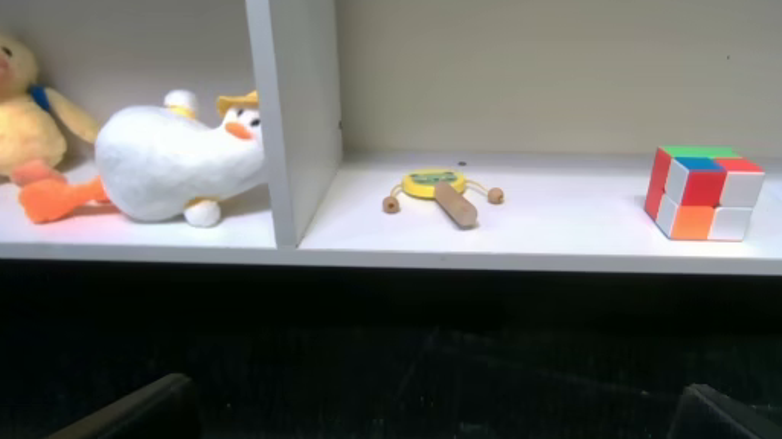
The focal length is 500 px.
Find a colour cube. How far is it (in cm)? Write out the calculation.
Location: (701, 192)
Edge pixels: (701, 240), (707, 148)
Size in pixels = √((707 - 701)² + (240 - 148)²) = 92 px
Real size ≈ 6.3 cm
Depth = focal length · real size / size in pixels = 500 · 6.3 / 92 = 34.2 cm
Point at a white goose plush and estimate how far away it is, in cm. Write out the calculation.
Location: (180, 162)
Edge pixels: (141, 107), (141, 220)
Size in pixels = 220 - 107 = 113 px
Real size ≈ 7.4 cm
Depth = focal length · real size / size in pixels = 500 · 7.4 / 113 = 32.7 cm
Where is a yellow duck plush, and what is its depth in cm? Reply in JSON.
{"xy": [6, 108], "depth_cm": 37.6}
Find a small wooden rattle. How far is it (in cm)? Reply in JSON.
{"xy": [442, 194], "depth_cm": 37.7}
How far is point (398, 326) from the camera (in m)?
0.387
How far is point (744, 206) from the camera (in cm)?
32.6
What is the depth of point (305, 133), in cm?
33.8
